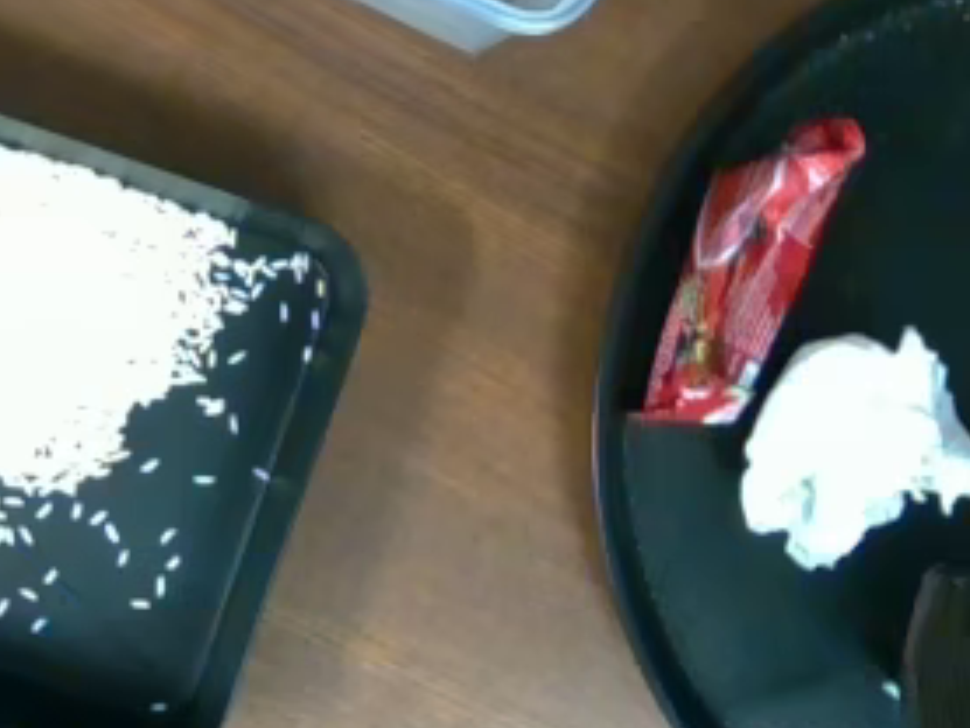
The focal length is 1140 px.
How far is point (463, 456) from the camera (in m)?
0.400
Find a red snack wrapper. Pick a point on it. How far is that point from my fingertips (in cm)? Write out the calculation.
Where the fingertips would meet: pixel (353, 635), depth ≈ 9.5 cm
Red snack wrapper: pixel (768, 201), depth ≈ 36.9 cm
Forward = object depth - fingertip depth = 36.9 - 9.5 = 27.4 cm
Right of the fingertips ≈ 13.2 cm
Down from the fingertips ≈ -4.4 cm
Total distance = √(forward² + right² + down²) = √(27.4² + 13.2² + (-4.4)²) = 30.7 cm
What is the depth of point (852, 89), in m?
0.410
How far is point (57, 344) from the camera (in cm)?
38.5
